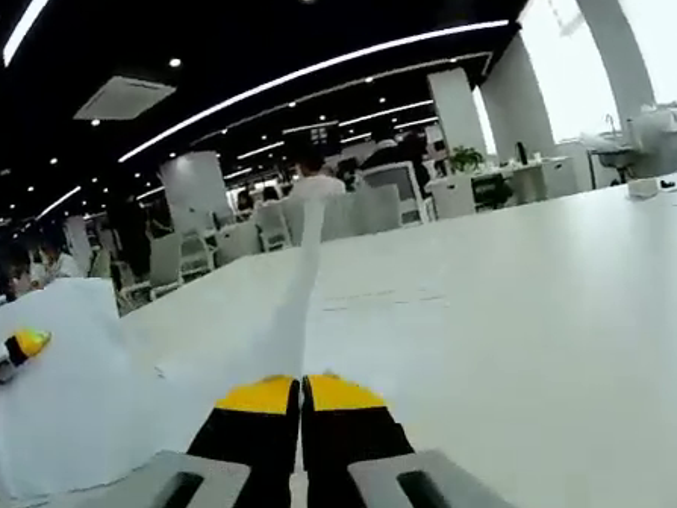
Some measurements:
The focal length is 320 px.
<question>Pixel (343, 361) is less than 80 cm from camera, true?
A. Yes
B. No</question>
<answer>A.</answer>
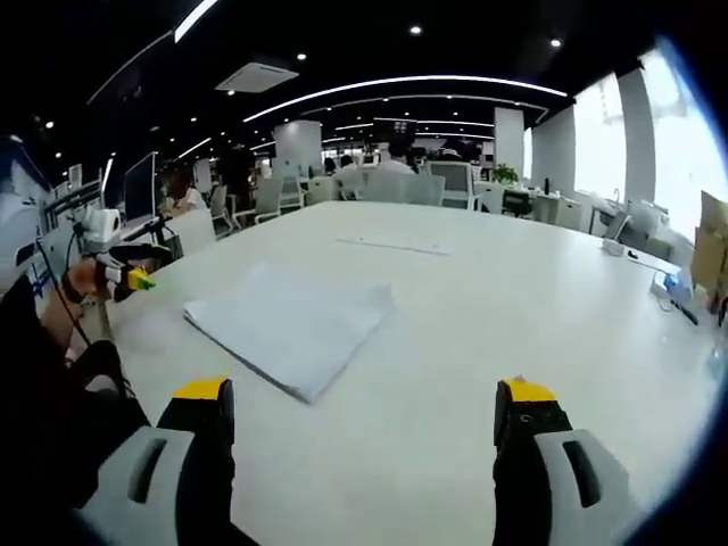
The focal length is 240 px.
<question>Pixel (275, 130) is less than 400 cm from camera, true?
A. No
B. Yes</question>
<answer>A.</answer>
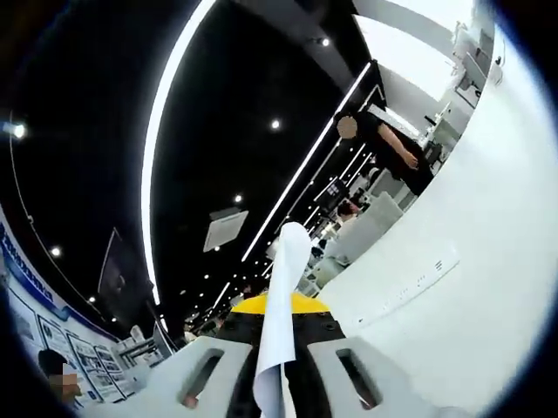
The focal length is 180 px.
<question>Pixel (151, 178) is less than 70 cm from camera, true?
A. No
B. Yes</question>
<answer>A.</answer>
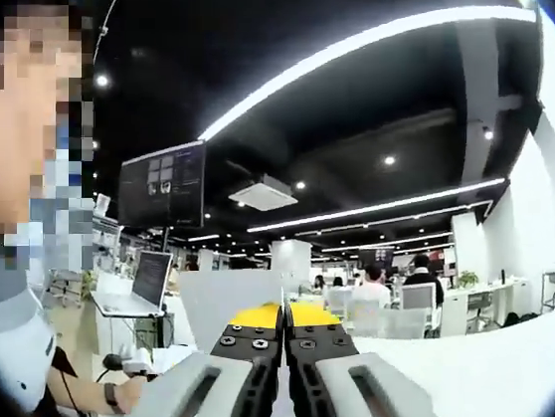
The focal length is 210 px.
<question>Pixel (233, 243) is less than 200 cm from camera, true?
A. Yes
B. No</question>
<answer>B.</answer>
